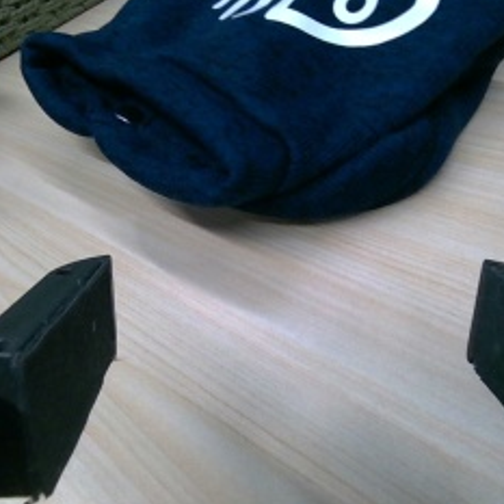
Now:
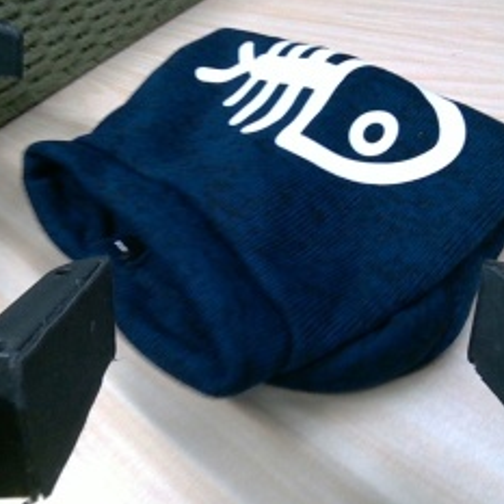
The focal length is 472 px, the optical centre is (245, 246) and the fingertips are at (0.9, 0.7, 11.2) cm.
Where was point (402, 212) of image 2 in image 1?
[386, 62]
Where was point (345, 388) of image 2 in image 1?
[340, 209]
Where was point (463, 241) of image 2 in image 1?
[443, 70]
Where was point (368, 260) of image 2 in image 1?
[356, 102]
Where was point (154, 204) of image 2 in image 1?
[153, 65]
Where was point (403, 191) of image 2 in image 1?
[386, 47]
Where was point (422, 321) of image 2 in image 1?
[410, 139]
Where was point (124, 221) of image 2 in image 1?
[124, 83]
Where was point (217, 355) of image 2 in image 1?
[219, 160]
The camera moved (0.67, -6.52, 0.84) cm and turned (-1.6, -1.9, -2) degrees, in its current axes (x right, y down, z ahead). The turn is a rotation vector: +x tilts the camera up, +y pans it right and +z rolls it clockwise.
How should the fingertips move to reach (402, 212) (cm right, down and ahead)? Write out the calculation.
Same point in image 1: (386, 62)
Lens distortion: small
Without the rotation = (386, 62) rotated by (1.6, 1.9, 2) degrees = (412, 50)
Parallax in y = 50 − 212 = -162 px
Pixels from centre = 50 − 246 = -196 px
Depth = (focal length × move down − pixels from centre × move ahead) / parallax = (472 × (-6.52) − (-196) × 0.84) / (-162) = (-3077.44 − (-164.64)) / (-162) = -2912.8 / (-162) = 18.0 cm
Right of the camera = (x − centre x) × depth / focal length = (402 − 245) × 18.0 / 472 = 6.0 cm
Down from the camera = (y − centre y) × depth / focal length = (212 − 246) × 18.0 / 472 = -1.3 cm
Offset = (right, down, depth) − fingertips = (6.0, -1.3, 18.0) − (0.9, 0.7, 11.2) = (5.1, -2.0, 6.8) cm
If I closed now, would that point be between the fingertips? no
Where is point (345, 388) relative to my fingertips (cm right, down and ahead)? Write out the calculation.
Same point in image 1: (340, 209)
Lens distortion: small
Without the rotation = (340, 209) rotated by (1.6, 1.9, 2) degrees = (358, 199)
Parallax in y = 199 − 388 = -189 px
Pixels from centre = 199 − 246 = -47 px
Depth = (focal length × move down − pixels from centre × move ahead) / parallax = (472 × (-6.52) − (-47) × 0.84) / (-189) = (-3077.44 − (-39.48)) / (-189) = -3037.96 / (-189) = 16.1 cm
Right of the camera = (x − centre x) × depth / focal length = (345 − 245) × 16.1 / 472 = 3.4 cm
Down from the camera = (y − centre y) × depth / focal length = (388 − 246) × 16.1 / 472 = 4.8 cm
Offset = (right, down, depth) − fingertips = (3.4, 4.8, 16.1) − (0.9, 0.7, 11.2) = (2.5, 4.1, 4.9) cm
If I closed now, would that point be between the fingertips? no
